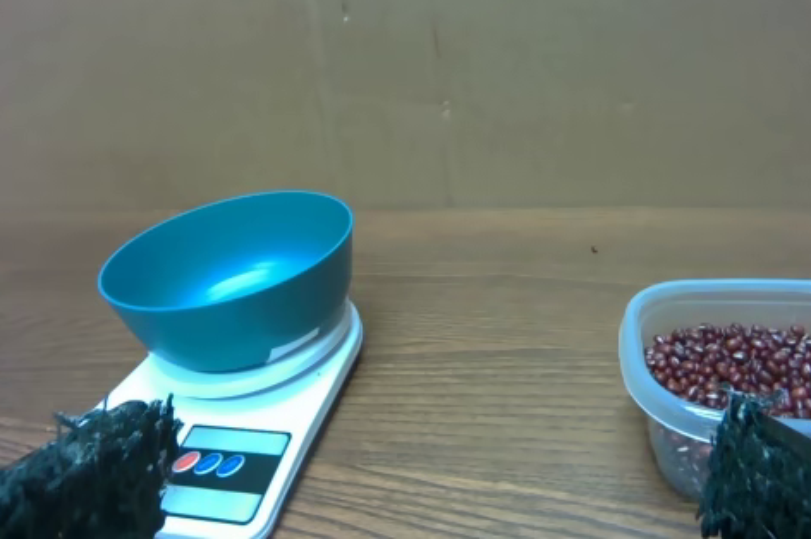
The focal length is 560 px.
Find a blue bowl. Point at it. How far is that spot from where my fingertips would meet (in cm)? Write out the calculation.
Where the fingertips would meet: at (446, 432), depth ≈ 9.5 cm
Blue bowl: at (224, 284), depth ≈ 44.1 cm
Forward = object depth − fingertip depth = 44.1 − 9.5 = 34.6 cm
Right of the fingertips ≈ -17.6 cm
Down from the fingertips ≈ 1.0 cm
Straight-line distance = √(forward² + right² + down²) = √(34.6² + (-17.6)² + 1.0²) = 38.8 cm
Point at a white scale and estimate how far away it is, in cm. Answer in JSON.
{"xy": [255, 412], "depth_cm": 34.0}
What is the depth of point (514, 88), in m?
0.584
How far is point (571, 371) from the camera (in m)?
0.377
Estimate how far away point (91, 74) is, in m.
0.696
